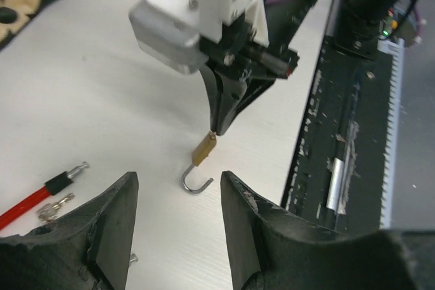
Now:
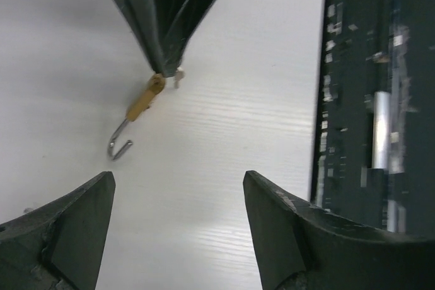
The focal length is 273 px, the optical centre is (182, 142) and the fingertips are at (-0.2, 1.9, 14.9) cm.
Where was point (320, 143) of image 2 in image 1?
[292, 180]
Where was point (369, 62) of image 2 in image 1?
[333, 138]
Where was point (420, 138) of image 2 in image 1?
[360, 195]
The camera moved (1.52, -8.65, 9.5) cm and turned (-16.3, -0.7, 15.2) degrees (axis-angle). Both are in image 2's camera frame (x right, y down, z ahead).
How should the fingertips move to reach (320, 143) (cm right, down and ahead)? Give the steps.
In image 1: (292, 180)
Lens distortion: small
Without the rotation = (292, 180) rotated by (16.3, 0.7, -15.2) degrees = (294, 71)
Parallax in y = 71 - 143 = -72 px
Pixels from centre = 71 - 142 = -71 px
Depth = (focal length * move down - pixels from centre * move ahead) / parallax = (273 * (-8.65) - (-71) * 9.5) / (-72) = (-2361.45 - (-674.5)) / (-72) = -1686.95 / (-72) = 23.4 cm
Right of the camera = (x - centre x) * depth / focal length = (320 - 182) * 23.4 / 273 = 11.8 cm
Down from the camera = (y - centre y) * depth / focal length = (143 - 142) * 23.4 / 273 = 0.1 cm
From the fingertips = (right, down, depth) - fingertips = (11.8, 0.1, 23.4) - (-0.2, 1.9, 14.9) = (12.0, -1.8, 8.5) cm
Would the fingertips close on that exact spot? no
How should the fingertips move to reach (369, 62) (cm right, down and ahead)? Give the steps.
In image 1: (333, 138)
Lens distortion: small
Without the rotation = (333, 138) rotated by (16.3, 0.7, -15.2) degrees = (330, 14)
Parallax in y = 14 - 62 = -48 px
Pixels from centre = 14 - 142 = -128 px
Depth = (focal length * move down - pixels from centre * move ahead) / parallax = (273 * (-8.65) - (-128) * 9.5) / (-48) = (-2361.45 - (-1216)) / (-48) = -1145.45 / (-48) = 23.9 cm
Right of the camera: about 16.6 cm
Down from the camera: about -7.1 cm
From the fingertips = (right, down, depth) - fingertips = (16.6, -7.1, 23.9) - (-0.2, 1.9, 14.9) = (16.8, -9.0, 9.0) cm
Would the fingertips close on that exact spot? no
